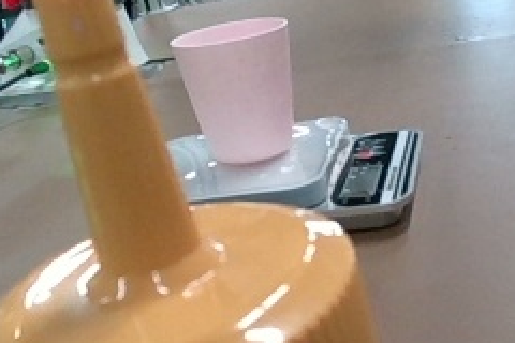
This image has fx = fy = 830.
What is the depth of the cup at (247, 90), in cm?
53.4
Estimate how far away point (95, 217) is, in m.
0.104
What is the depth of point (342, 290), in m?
0.099
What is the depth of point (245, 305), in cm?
9.6
